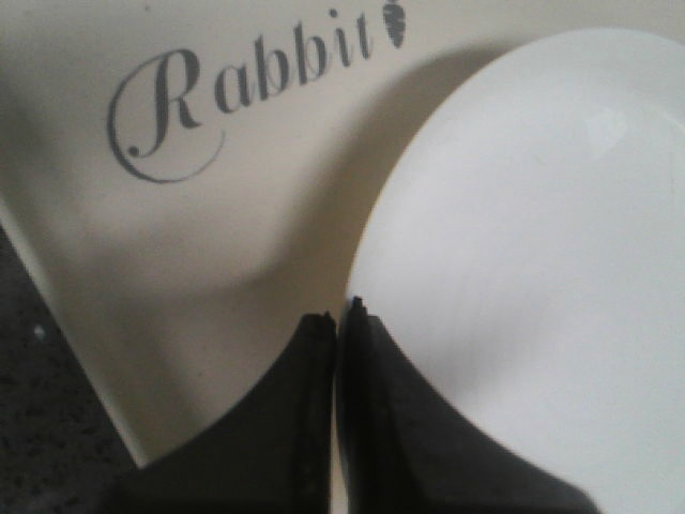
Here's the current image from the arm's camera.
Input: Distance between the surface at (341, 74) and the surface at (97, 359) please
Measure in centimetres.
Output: approx. 10.3 centimetres
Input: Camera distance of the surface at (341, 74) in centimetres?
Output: approx. 15.8 centimetres
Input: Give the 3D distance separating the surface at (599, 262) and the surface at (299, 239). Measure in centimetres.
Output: approx. 11.4 centimetres
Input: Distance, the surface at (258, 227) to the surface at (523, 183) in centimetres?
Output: approx. 9.2 centimetres
